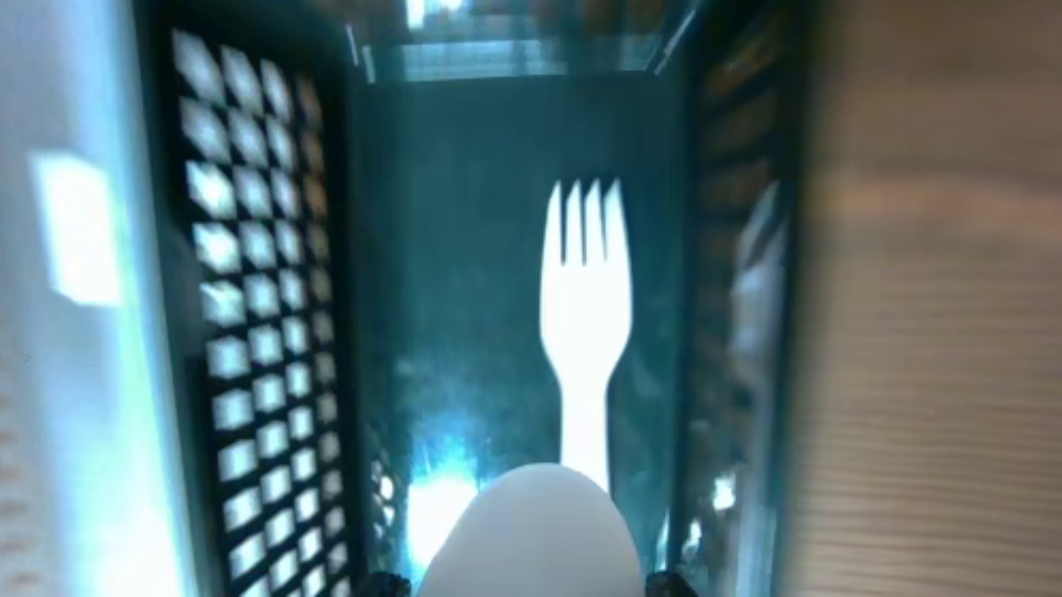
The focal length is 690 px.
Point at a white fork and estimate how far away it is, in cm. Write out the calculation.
Position in the image: (583, 291)
Edges: (542, 335), (628, 335)
Apparent size = 628 − 542 = 86 px
Real size ≈ 2.5 cm
Depth = focal length × real size / apparent size = 690 × 2.5 / 86 = 20.1 cm
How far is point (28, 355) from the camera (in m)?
0.242
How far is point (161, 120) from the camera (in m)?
0.126
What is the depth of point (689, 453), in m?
0.209
